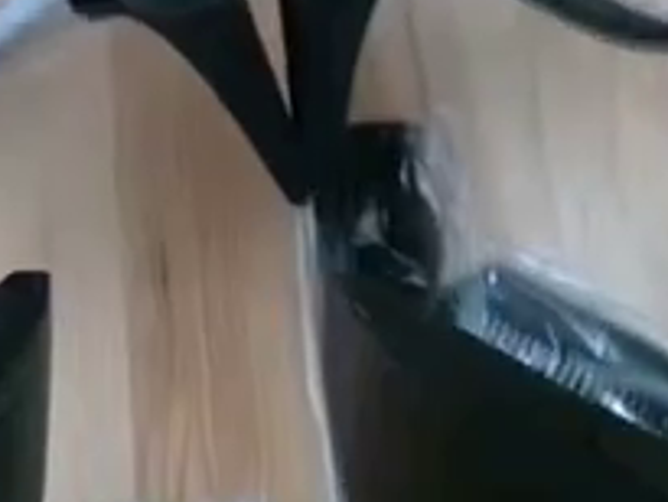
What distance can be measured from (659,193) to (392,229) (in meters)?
0.058

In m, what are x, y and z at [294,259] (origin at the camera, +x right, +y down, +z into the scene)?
(-0.010, 0.002, 0.252)

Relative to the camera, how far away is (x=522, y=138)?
0.259 meters

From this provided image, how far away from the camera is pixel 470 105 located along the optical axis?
0.261 metres

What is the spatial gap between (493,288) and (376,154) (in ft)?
0.131

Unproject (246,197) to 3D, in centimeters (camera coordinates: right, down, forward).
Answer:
(-2.1, -1.3, 25.6)

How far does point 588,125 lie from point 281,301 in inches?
3.18

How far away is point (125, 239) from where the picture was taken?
254 millimetres

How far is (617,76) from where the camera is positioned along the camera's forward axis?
263 millimetres

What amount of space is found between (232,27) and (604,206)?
0.318 ft

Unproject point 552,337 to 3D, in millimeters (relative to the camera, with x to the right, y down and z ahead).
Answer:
(45, 18, 246)

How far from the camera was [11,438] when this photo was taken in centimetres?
8.1

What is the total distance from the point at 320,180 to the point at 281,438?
57mm

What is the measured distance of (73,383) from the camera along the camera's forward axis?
0.244 metres

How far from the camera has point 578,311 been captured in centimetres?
24.7

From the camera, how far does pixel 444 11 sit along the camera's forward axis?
268 millimetres

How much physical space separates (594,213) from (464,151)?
0.031 meters

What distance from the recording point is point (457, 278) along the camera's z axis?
25.0cm
